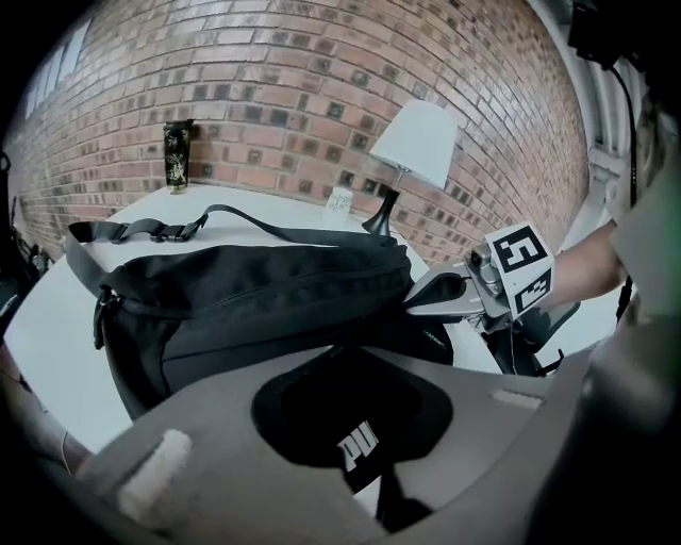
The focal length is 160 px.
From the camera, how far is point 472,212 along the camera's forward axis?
0.62 metres

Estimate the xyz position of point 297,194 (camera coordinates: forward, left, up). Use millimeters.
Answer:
(480, 147, 241)

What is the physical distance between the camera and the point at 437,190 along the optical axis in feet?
1.75

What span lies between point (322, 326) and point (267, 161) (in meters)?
0.51

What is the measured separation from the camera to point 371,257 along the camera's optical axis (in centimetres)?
20.4

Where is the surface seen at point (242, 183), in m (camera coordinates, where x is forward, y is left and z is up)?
(0.421, 0.317, 0.269)

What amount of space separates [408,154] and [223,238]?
39.9cm

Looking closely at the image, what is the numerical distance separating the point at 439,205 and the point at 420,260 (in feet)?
1.08

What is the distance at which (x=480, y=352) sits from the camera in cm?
22.0

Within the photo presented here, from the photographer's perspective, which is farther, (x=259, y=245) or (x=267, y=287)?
(x=259, y=245)

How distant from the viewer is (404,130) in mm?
282

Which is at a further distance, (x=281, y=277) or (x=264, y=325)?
(x=281, y=277)

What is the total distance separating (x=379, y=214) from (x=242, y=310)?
443mm

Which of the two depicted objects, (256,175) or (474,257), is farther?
(256,175)

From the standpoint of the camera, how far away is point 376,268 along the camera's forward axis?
0.18 metres

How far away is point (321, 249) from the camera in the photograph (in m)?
0.17

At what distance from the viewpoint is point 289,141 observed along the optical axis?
1.229ft
